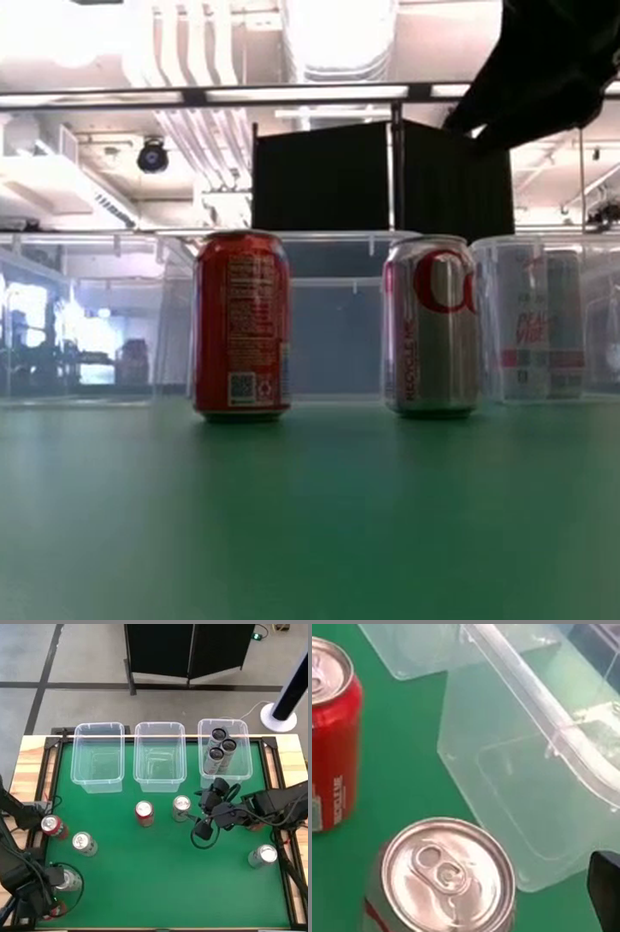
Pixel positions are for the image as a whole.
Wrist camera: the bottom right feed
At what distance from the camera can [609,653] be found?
495 mm

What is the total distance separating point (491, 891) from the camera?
183 mm

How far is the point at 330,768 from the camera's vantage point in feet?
0.834

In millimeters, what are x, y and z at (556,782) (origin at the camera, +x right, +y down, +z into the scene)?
(46, 3, 243)

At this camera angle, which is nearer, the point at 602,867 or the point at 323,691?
the point at 602,867

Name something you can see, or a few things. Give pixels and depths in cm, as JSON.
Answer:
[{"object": "silver can", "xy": [433, 910], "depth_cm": 17.1}]

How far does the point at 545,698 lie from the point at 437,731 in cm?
18.6

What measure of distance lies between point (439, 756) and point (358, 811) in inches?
3.44

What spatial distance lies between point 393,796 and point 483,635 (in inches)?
5.81

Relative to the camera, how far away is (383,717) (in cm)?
38.8

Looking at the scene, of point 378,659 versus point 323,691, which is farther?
point 378,659

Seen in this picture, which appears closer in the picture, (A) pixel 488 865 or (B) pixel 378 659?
(A) pixel 488 865

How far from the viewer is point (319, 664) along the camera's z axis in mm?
236

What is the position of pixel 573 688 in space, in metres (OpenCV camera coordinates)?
(0.104, -0.088, 0.467)

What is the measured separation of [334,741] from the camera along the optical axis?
0.782 feet

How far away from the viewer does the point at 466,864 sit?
0.612 ft

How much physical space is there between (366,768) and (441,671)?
14.2 cm

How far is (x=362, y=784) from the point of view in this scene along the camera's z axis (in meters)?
0.342
